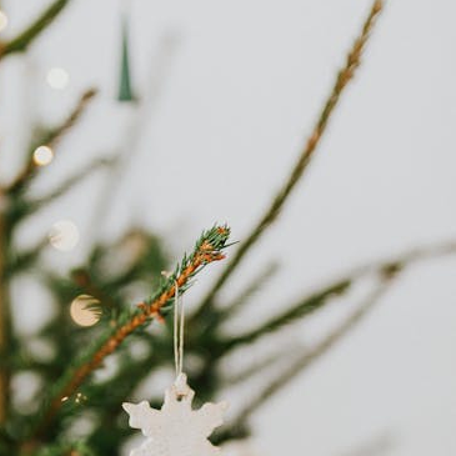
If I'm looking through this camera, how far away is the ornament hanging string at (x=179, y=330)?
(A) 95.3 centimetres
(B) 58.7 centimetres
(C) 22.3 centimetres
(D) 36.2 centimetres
(A) 95.3 centimetres
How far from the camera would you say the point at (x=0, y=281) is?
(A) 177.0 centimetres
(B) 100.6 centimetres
(B) 100.6 centimetres
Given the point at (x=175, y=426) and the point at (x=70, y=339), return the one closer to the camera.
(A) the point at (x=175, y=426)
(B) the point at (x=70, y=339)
(A) the point at (x=175, y=426)
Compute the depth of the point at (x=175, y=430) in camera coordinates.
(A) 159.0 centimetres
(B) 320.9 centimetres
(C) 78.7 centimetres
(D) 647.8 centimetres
(C) 78.7 centimetres
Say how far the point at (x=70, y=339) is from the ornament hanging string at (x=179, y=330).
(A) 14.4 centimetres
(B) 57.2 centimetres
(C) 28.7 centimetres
(A) 14.4 centimetres
